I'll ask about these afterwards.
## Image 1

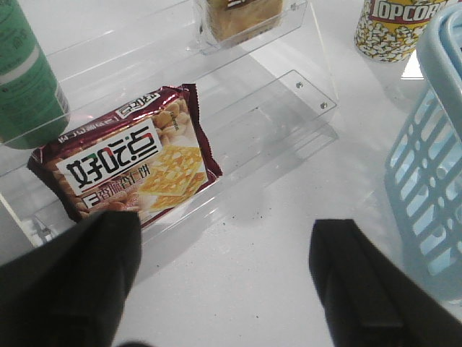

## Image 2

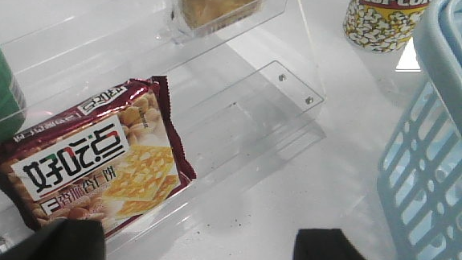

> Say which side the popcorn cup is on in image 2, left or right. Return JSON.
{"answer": "right"}
